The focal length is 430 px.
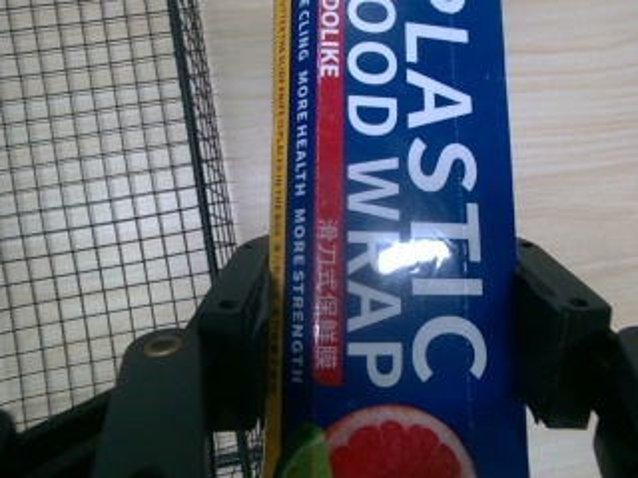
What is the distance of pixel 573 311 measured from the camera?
67 millimetres

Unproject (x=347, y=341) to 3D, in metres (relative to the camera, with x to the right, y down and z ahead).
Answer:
(0.005, 0.018, 0.075)

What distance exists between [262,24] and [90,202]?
0.144 metres

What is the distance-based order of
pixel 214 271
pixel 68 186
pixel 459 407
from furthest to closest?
pixel 68 186
pixel 214 271
pixel 459 407

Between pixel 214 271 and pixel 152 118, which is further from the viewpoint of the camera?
pixel 152 118

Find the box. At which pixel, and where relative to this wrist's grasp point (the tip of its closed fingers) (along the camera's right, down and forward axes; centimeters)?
[409, 200], offset (0.1, -1.5, -3.2)

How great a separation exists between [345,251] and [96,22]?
258 mm

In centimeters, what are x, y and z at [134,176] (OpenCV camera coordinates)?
(-10.7, -3.6, 25.7)

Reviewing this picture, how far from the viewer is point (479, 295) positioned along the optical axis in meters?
0.079

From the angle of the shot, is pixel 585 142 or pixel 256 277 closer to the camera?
pixel 256 277

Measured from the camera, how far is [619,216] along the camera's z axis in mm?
263

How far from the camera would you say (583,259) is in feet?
0.860

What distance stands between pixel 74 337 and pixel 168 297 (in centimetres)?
5.7

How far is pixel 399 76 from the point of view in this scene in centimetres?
8.6

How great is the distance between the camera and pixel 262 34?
0.258 metres

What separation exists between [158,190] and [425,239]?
212 millimetres

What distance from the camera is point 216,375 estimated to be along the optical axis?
2.88 inches

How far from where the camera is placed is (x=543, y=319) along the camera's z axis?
0.237 feet
